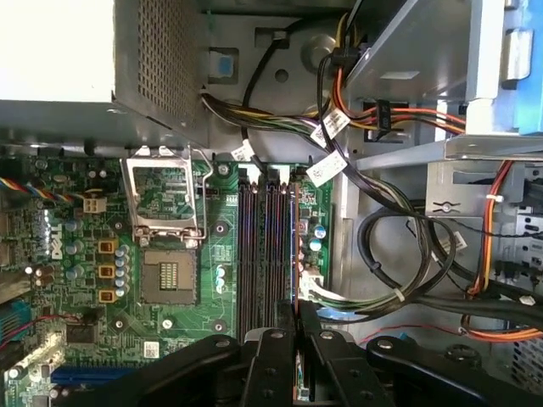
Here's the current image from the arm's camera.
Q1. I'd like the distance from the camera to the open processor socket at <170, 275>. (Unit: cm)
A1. Approx. 24.9cm.

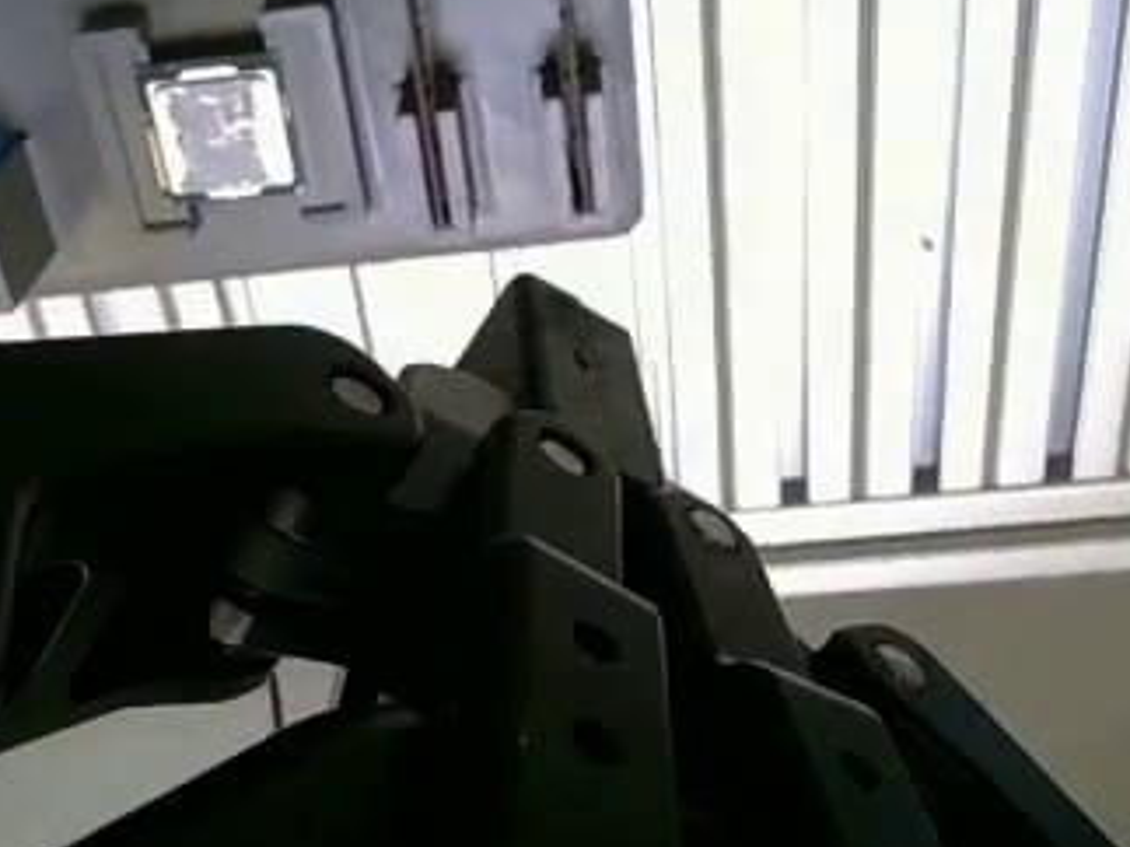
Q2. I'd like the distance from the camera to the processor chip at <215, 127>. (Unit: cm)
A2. Approx. 34.7cm.

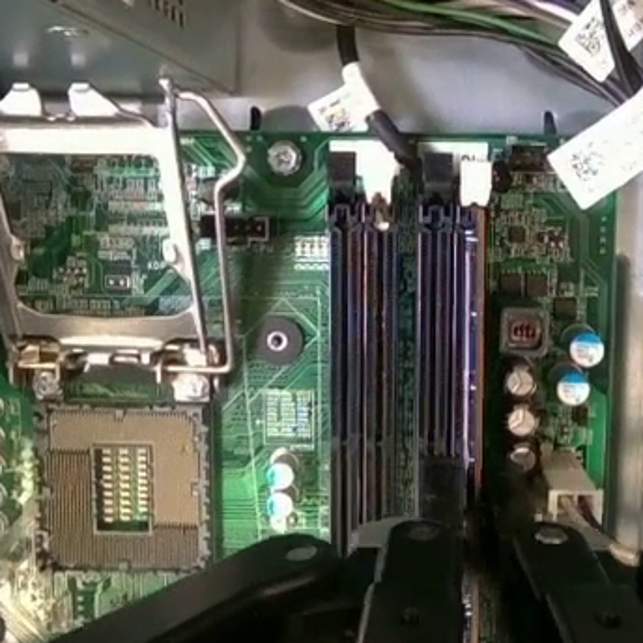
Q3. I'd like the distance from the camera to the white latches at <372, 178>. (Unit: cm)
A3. Approx. 15.8cm.

